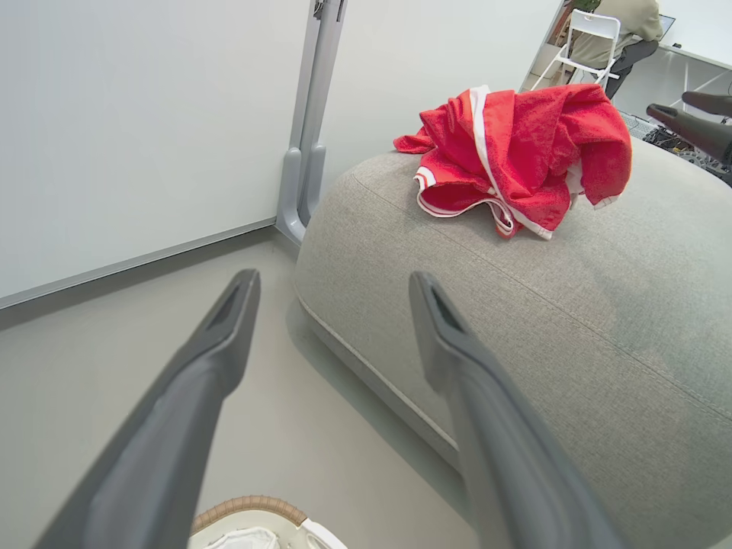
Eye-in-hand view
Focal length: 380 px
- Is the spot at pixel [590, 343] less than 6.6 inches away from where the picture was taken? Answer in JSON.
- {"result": false}
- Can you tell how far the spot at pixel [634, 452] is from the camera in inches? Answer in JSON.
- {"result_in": 13.6}
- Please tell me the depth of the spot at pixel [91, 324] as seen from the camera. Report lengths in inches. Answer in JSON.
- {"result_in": 21.7}
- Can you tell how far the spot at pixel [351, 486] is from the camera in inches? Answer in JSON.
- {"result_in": 19.7}
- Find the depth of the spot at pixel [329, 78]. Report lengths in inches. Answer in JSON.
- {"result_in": 27.0}
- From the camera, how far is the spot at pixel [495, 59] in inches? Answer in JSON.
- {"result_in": 43.9}
